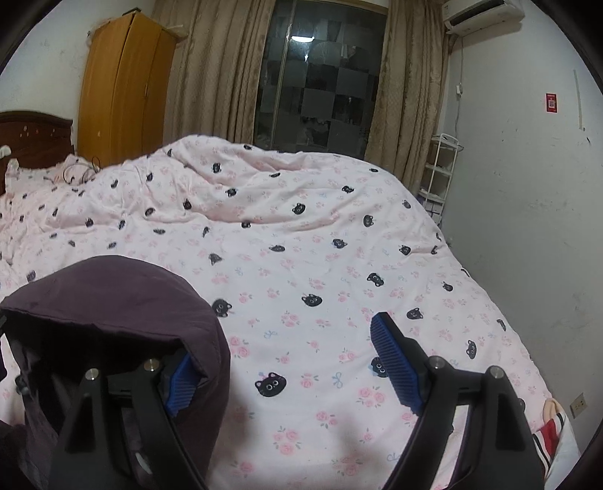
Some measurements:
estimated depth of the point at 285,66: 141 centimeters
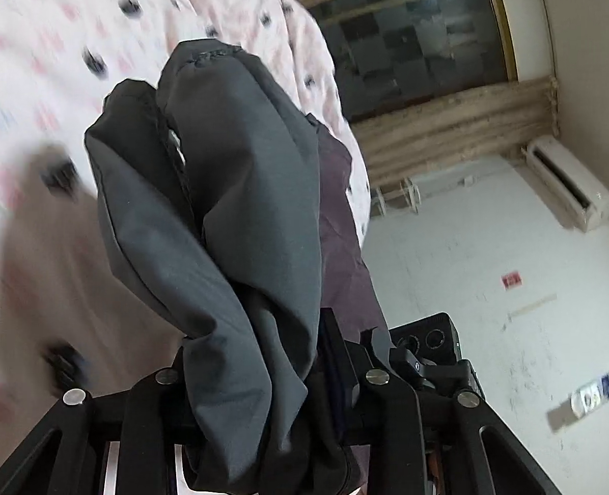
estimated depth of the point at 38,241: 13 centimeters
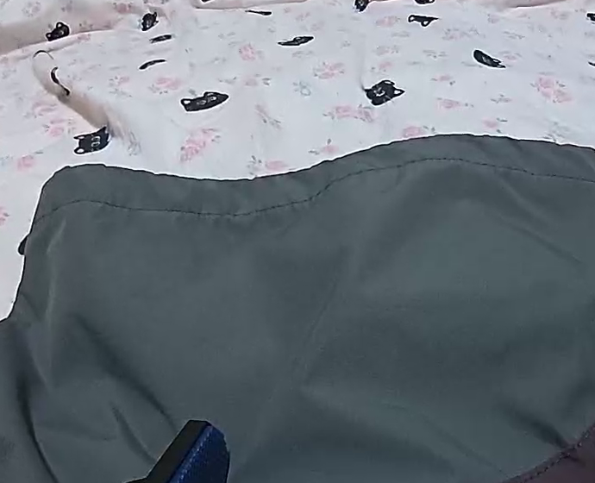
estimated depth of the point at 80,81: 44 centimeters
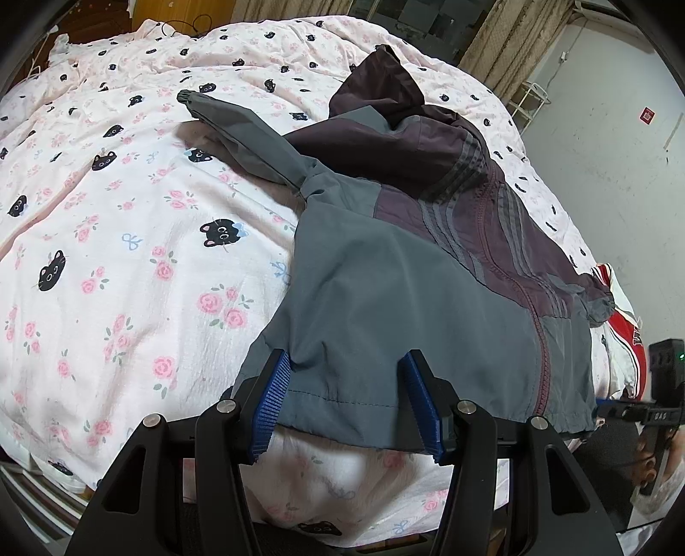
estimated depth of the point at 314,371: 11 centimeters
